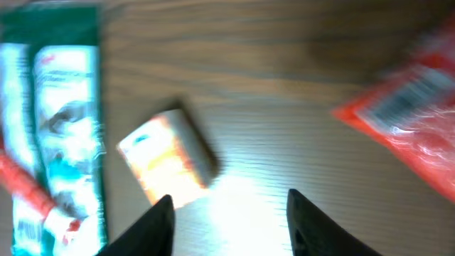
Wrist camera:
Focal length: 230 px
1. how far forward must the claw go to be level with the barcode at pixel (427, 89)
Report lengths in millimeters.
about 52mm
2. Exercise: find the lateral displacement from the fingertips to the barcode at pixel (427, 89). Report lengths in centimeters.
right by 11.2cm
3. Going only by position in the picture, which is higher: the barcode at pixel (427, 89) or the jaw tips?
the barcode at pixel (427, 89)
